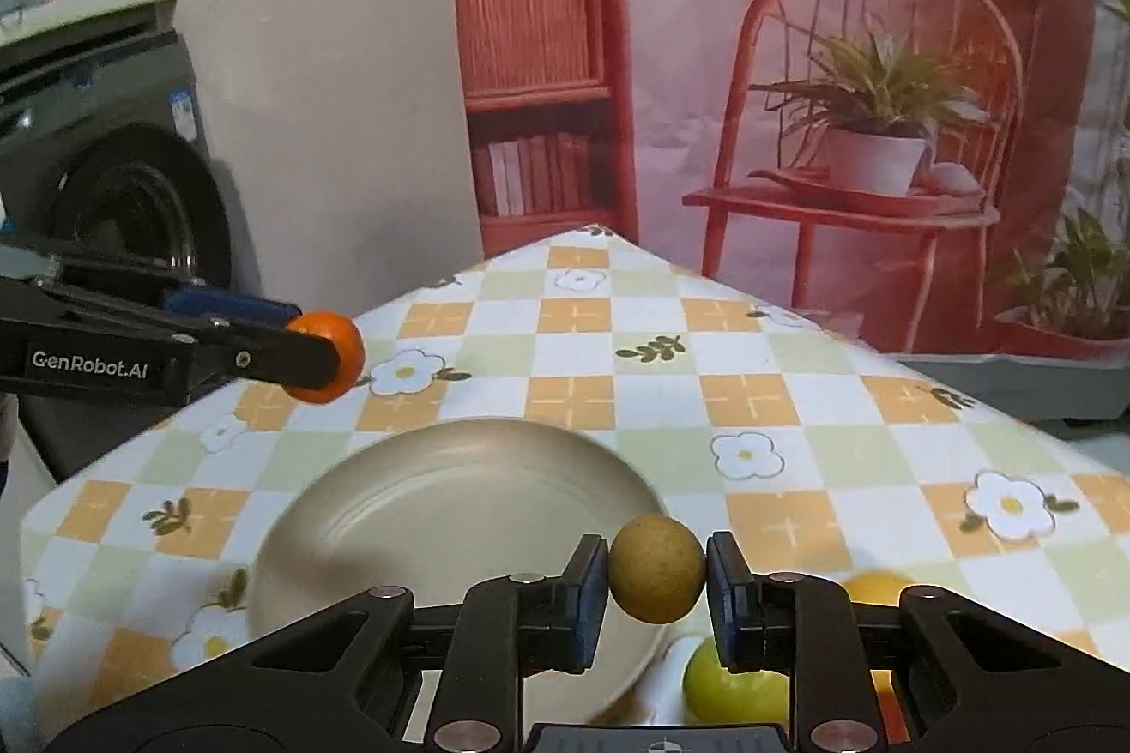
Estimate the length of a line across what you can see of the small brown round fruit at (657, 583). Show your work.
Real span ≈ 2.4 cm
Edges: (657, 514), (657, 623)
Span in pixels = 623 - 514 = 109 px
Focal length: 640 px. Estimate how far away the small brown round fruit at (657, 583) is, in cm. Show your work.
Distance from the camera = focal length · real span / span in pixels = 640 · 2.4 / 109 = 14.1 cm
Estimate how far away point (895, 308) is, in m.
0.898
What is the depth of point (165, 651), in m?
0.230
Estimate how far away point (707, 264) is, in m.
0.867
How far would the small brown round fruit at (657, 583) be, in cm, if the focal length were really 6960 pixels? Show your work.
Distance from the camera = focal length · real span / span in pixels = 6960 · 2.4 / 109 = 153.2 cm
